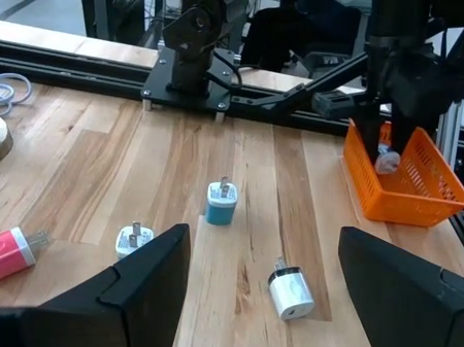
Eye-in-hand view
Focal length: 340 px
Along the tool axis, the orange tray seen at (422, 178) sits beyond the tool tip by 324 mm.
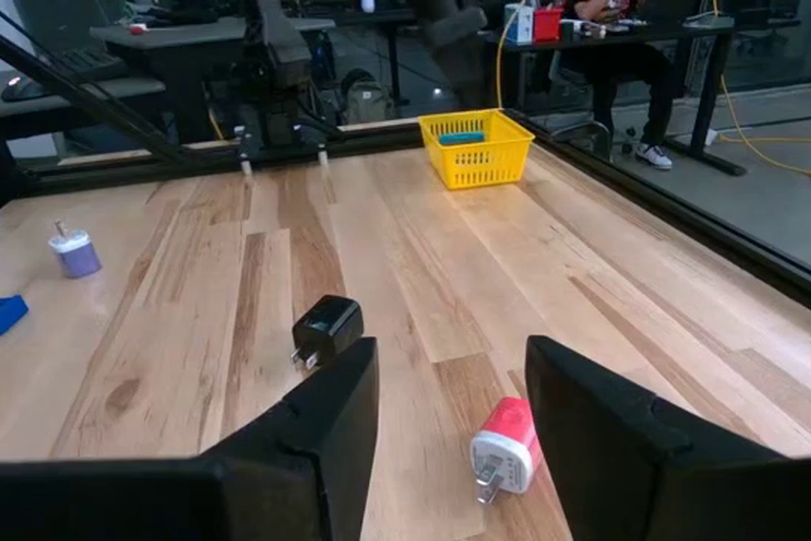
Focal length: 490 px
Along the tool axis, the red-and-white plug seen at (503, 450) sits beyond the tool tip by 82 mm.
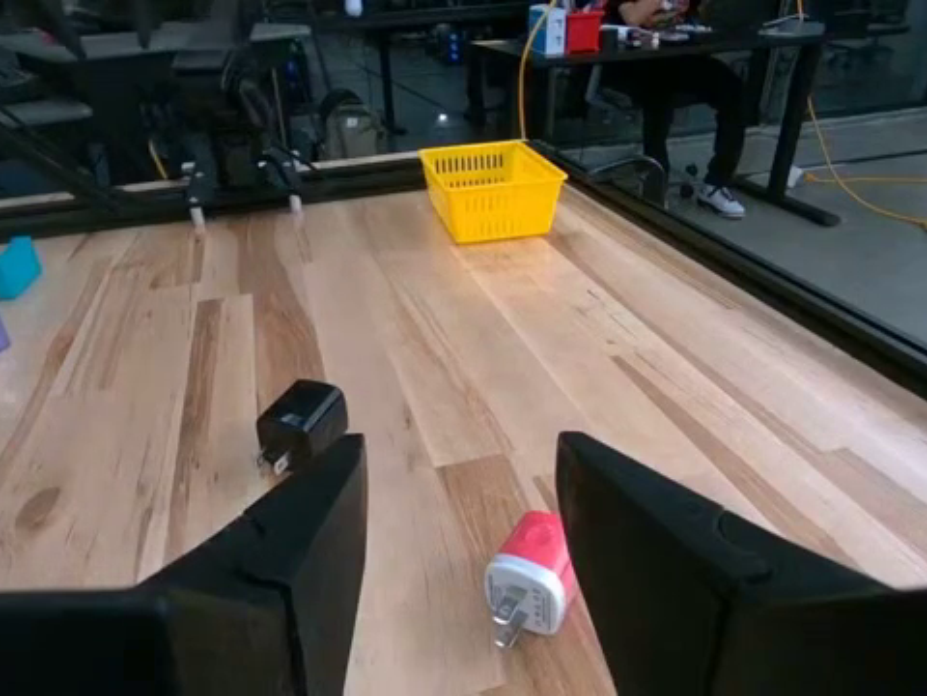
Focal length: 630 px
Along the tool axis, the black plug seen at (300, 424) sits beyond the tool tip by 181 mm.
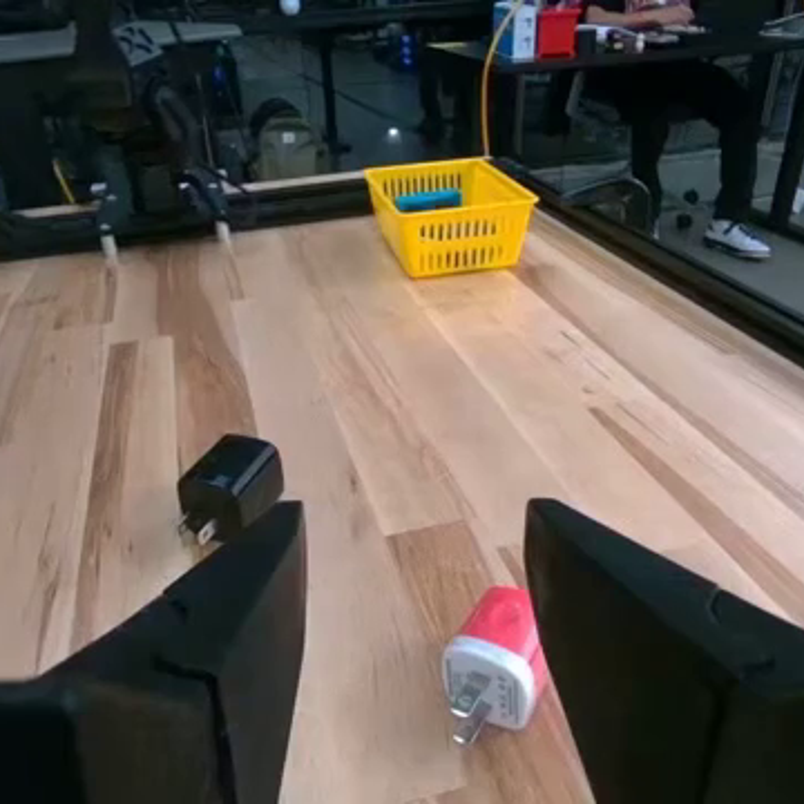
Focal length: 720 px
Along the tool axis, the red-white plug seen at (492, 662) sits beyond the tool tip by 83 mm.
